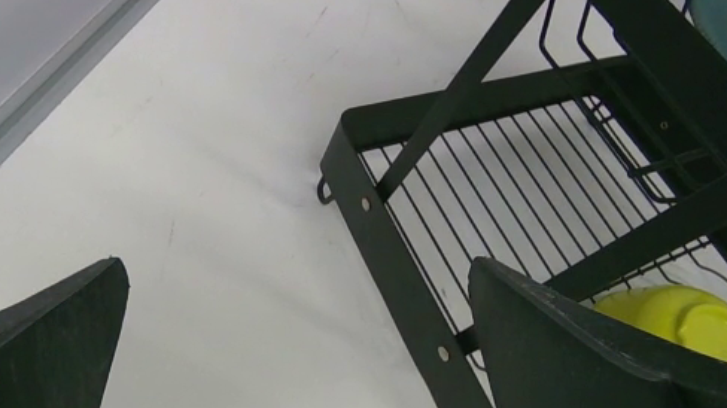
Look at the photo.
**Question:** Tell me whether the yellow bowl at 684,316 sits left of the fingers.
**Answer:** no

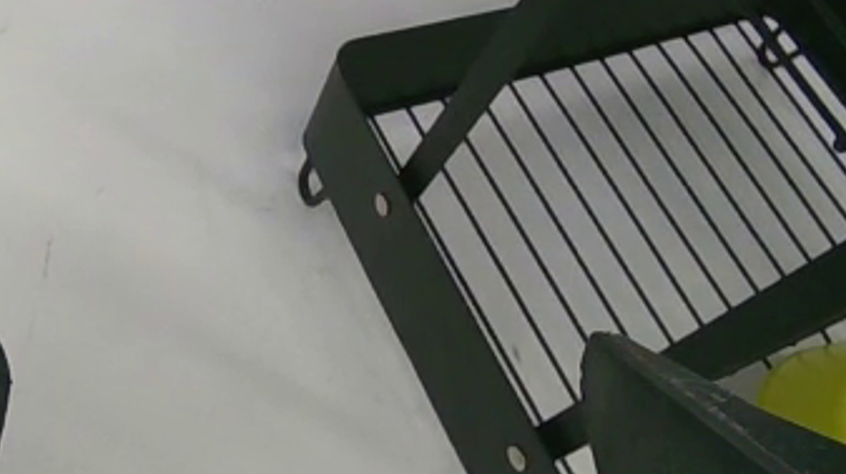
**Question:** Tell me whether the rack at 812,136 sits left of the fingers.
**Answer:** no

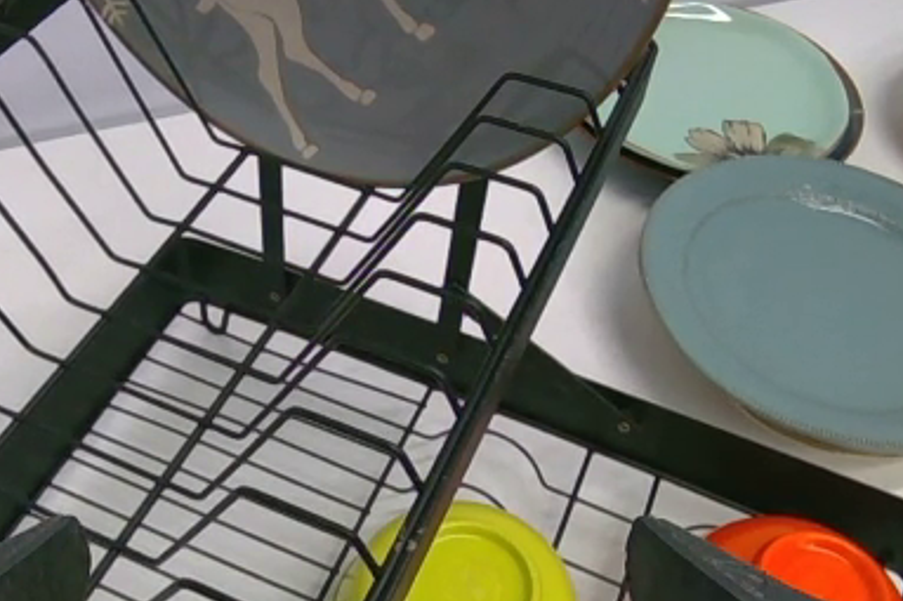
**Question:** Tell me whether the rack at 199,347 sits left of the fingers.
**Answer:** yes

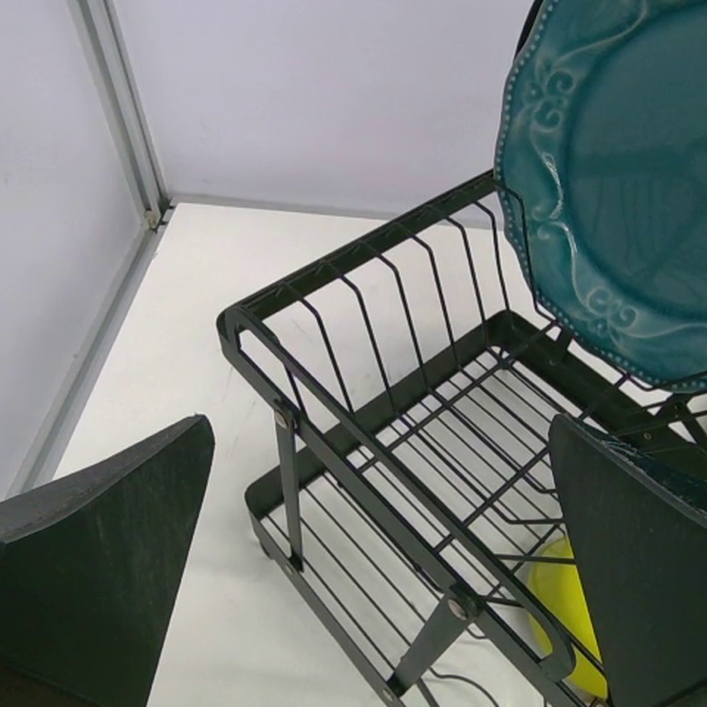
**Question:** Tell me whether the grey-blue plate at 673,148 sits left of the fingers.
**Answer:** no

